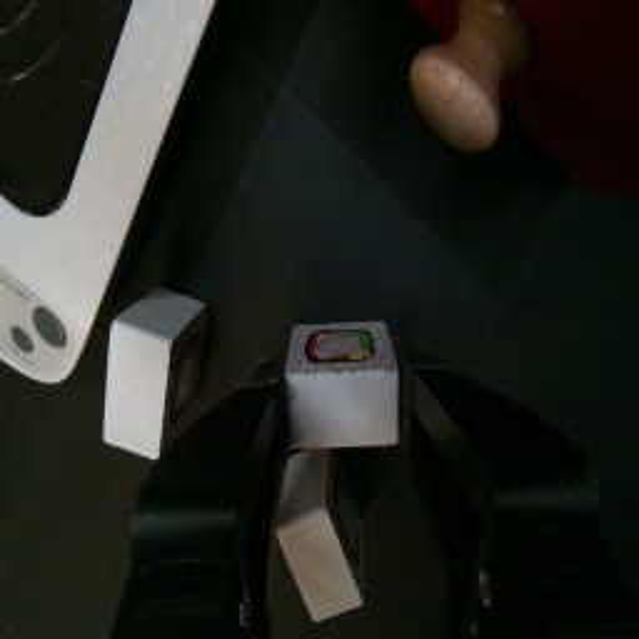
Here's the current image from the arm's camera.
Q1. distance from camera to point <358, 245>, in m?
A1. 0.148 metres.

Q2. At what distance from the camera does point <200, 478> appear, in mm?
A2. 76 millimetres.

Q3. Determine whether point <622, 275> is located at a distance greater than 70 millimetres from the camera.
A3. Yep.

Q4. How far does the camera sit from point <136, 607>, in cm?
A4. 6.7 centimetres.

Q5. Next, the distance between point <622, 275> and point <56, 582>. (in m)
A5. 0.271 metres.

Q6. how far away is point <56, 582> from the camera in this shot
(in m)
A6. 0.193 metres.

